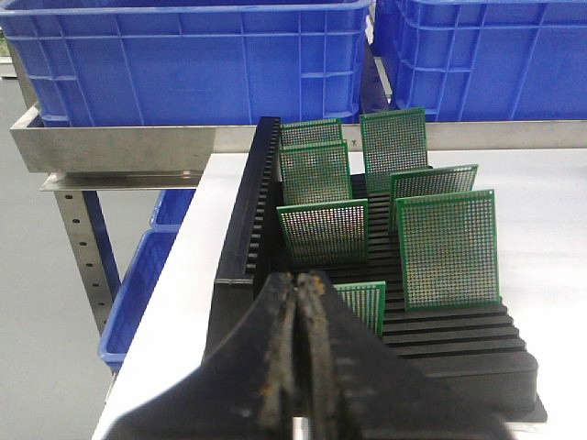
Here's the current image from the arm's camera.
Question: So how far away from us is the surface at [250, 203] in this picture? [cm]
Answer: ~30.0 cm

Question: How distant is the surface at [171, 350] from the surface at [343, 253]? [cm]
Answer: ~14.1 cm

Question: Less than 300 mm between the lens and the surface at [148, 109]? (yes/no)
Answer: no

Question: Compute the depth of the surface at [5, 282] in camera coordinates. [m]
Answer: ~1.533 m

